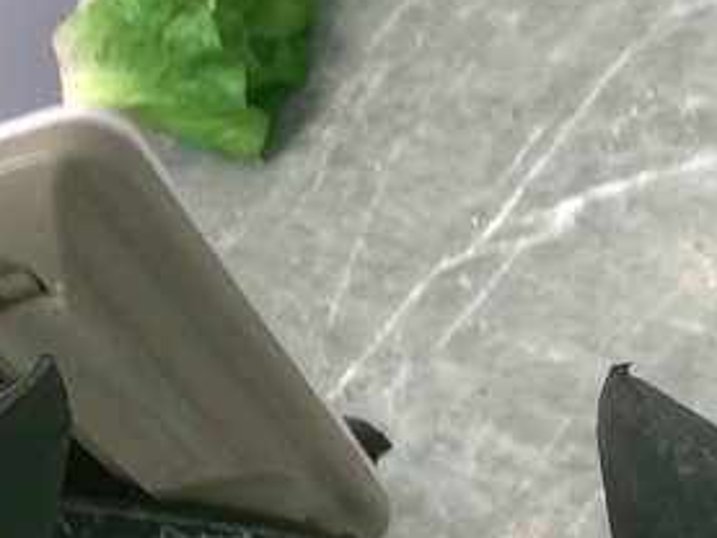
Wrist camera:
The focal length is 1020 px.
The range from the camera to the point at x=544, y=306 is 42.1cm.
As for the point at x=511, y=200 and the point at x=97, y=244, the farther away is the point at x=511, y=200.
The picture puts the point at x=138, y=337 at a depth of 17.2cm.
The z-distance from the camera to the point at x=296, y=306 is 52.4cm.
The distance from the camera to the point at x=474, y=518 is 41.4cm.
The point at x=42, y=148 sits 15.0cm from the camera.
